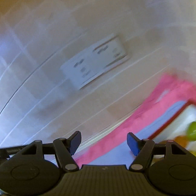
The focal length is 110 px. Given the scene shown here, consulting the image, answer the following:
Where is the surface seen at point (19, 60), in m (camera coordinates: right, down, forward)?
(-0.223, -0.110, 0.248)

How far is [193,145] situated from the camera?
19.3 cm

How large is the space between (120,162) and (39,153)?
0.296m

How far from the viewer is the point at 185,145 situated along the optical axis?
0.642 ft

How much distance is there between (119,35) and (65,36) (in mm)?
144

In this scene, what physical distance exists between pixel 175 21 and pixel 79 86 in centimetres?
32.8

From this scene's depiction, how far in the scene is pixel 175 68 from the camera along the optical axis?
12.65 inches

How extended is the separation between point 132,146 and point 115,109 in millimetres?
273

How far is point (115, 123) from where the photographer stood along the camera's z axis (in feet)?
1.298

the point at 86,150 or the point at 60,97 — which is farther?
the point at 86,150

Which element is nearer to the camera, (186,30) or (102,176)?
(102,176)

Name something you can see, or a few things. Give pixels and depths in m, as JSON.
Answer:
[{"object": "bright pink cloth", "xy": [134, 118], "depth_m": 0.362}, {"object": "white plastic wall socket plate", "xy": [94, 60], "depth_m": 0.289}]

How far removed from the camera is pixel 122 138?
35.5 cm

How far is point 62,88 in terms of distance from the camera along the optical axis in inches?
12.19

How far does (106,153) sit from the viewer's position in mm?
345

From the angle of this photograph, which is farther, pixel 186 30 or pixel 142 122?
pixel 142 122

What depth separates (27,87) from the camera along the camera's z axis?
0.284m

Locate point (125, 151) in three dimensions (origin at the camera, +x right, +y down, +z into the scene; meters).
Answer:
(0.082, 0.166, 0.312)
